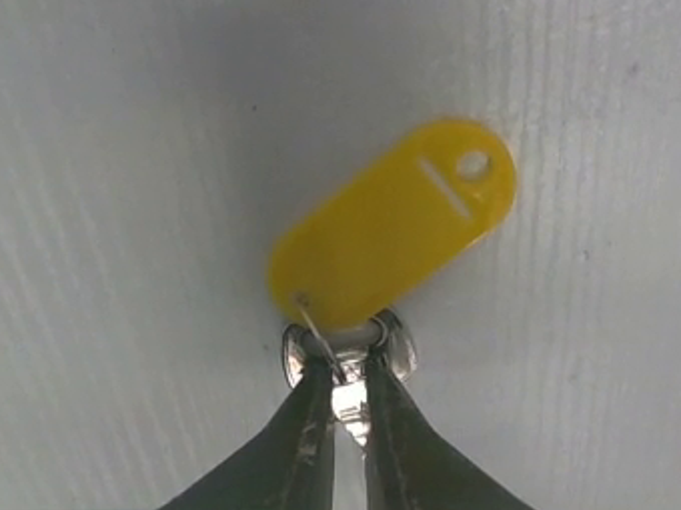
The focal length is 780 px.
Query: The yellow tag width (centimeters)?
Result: 2.2
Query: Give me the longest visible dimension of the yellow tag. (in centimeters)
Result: 5.0
